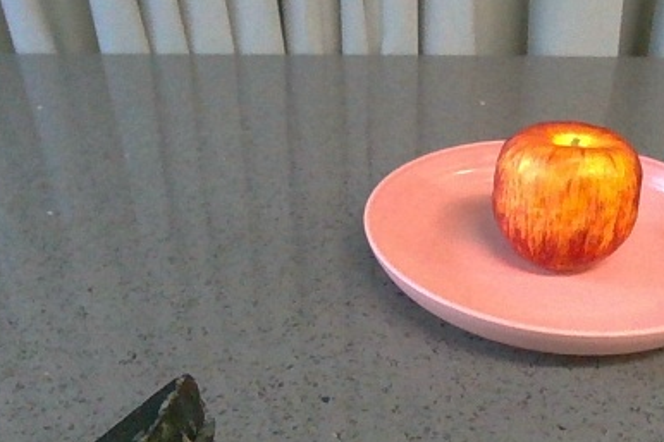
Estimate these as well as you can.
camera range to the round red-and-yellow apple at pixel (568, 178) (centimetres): 29.3
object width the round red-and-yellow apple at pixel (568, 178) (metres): 0.065
